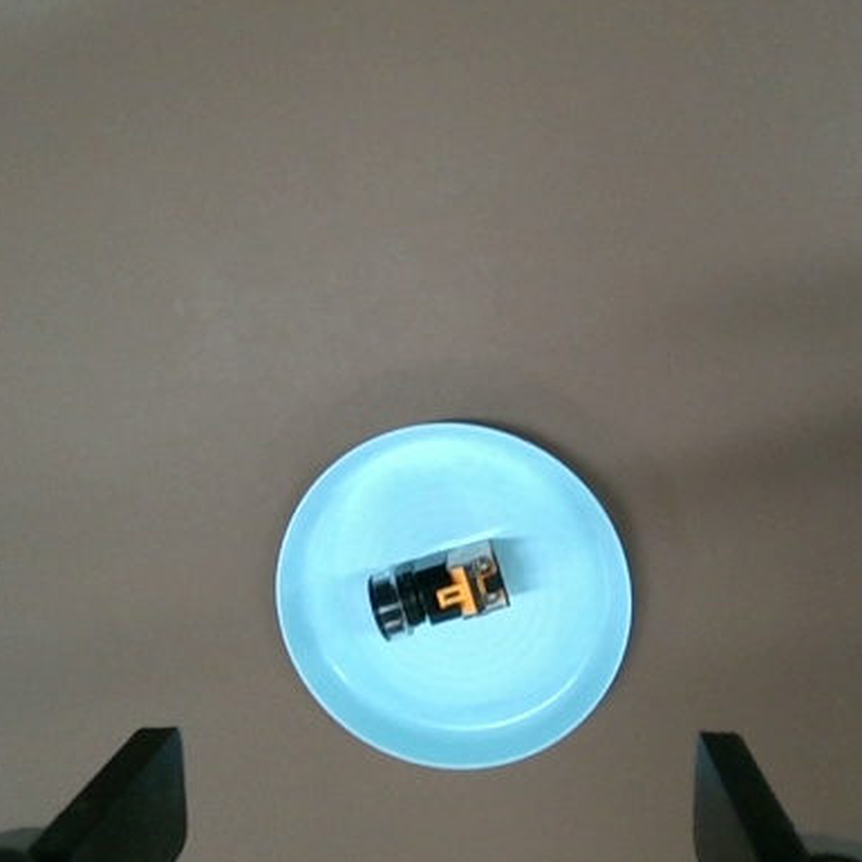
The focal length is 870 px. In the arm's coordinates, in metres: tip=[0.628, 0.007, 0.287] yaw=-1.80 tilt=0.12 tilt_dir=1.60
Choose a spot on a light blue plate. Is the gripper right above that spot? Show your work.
Light blue plate: pixel (480, 692)
Going straight down, the gripper lands at: (540, 506)
Error right in the image ≈ -0.033 m
Error up in the image ≈ -0.103 m
Image right, in the arm's axes = (cos(yaw), sin(yaw)) = (cos(-1.80), sin(-1.80)) = (-0.227, -0.974)
Image up, in the arm's axes = (-sin(yaw), cos(yaw)) = (0.974, -0.227)
Move = error right × image right + error up × image up = -0.033 × (-0.227, -0.974) + (-0.103) × (0.974, -0.227) = (-0.093, 0.056) m
New position = tip + move = (0.628, 0.007) + (-0.093, 0.056) = (0.535, 0.063) m
Length of the move = √((-0.093)² + 0.056²) = 0.109 m
Lined up (within 0.02 m)? 0.109 ≥ 0.02, so no
